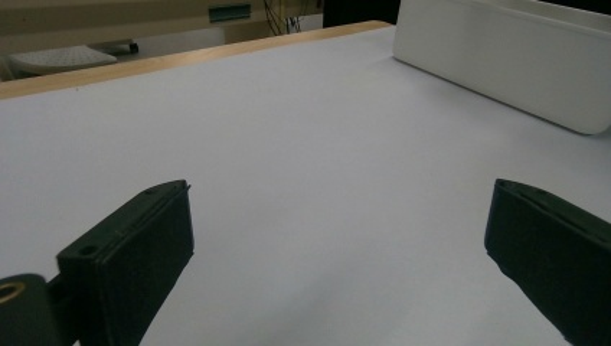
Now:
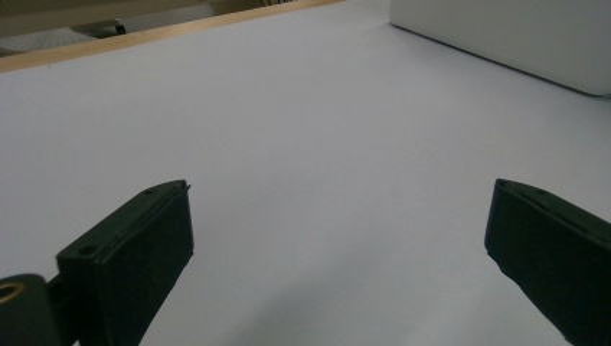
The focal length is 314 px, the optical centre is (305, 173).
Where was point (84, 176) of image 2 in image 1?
[108, 194]
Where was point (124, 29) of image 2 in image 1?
[137, 47]
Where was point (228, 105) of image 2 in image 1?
[241, 132]
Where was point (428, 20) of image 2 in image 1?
[429, 57]
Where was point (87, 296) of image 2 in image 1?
on the gripper
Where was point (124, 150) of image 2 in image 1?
[145, 171]
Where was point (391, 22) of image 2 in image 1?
[394, 56]
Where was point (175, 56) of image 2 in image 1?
[192, 83]
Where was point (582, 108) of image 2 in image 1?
[571, 145]
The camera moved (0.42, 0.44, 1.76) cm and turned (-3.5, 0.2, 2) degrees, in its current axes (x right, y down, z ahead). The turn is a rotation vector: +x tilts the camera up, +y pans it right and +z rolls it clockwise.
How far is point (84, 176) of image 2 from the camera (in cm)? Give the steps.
Same point in image 1: (108, 194)
Lens distortion: small
With the camera's turn undone = (108, 194) rotated by (3.5, -0.2, -2) degrees = (108, 182)
Shift in x = 108 - 84 = 24 px
Pixels from centre = 108 - 305 = -197 px
Depth = (focal length · move right - pixels from centre · move ahead) / shift = (314 · 0.42 - (-197) · 1.76) / 24 = (131.88 - (-346.72)) / 24 = 478.6 / 24 = 19.9 cm
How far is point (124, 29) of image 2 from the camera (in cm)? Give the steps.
Same point in image 1: (137, 47)
Lens distortion: small
With the camera's turn undone = (137, 47) rotated by (3.5, -0.2, -2) degrees = (126, 30)
Shift in x = 126 - 124 = 2 px, too small to triangulate
Depth ≈ 176.0 cm
